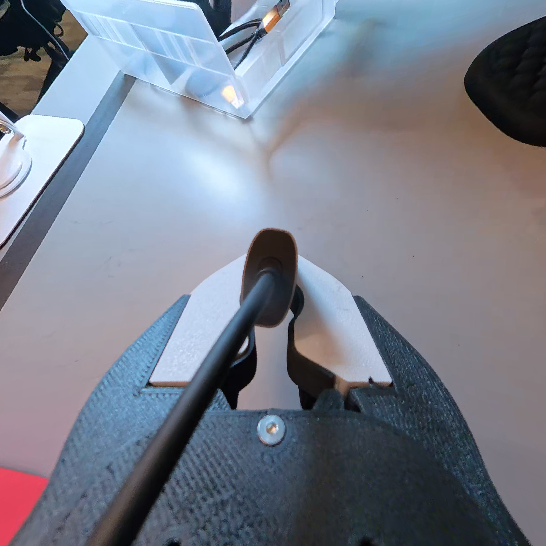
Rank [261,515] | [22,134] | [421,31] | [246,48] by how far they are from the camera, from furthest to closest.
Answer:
[22,134] > [246,48] > [421,31] > [261,515]

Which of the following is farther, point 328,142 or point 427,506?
point 328,142

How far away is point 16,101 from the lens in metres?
1.963

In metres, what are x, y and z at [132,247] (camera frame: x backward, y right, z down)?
(-0.245, -0.150, -0.027)

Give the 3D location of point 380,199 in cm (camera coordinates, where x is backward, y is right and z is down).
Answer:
(-20.2, 9.4, -6.5)

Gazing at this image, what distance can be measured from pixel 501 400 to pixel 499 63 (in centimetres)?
27.0

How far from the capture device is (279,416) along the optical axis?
5.2 cm

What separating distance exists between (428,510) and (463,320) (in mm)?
159

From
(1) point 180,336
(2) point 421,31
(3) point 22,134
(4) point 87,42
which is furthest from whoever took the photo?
(4) point 87,42

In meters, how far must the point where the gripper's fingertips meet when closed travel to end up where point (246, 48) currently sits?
0.329

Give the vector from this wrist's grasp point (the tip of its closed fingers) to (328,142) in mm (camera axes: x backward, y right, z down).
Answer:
(-89, 57, -124)

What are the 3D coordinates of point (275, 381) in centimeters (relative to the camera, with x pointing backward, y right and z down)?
(-17.3, 0.2, 8.2)

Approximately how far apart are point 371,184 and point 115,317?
0.892ft

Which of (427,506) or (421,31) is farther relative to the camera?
(421,31)

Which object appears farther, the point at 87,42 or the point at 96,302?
the point at 87,42

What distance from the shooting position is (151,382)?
6.3cm

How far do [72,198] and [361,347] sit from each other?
0.377 meters

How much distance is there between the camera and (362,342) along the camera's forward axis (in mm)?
75

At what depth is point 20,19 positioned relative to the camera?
4.413 ft

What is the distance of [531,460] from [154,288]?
0.292 meters

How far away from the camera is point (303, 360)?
69 millimetres

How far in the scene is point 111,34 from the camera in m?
0.282

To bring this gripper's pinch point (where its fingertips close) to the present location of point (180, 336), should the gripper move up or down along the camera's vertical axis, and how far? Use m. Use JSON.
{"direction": "down", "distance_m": 0.030}

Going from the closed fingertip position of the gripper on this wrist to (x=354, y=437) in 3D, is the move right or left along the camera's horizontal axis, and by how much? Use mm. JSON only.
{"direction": "right", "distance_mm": 18}

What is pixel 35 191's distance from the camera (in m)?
0.306

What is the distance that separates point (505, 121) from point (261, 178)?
0.213 m

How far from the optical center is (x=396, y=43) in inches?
10.08
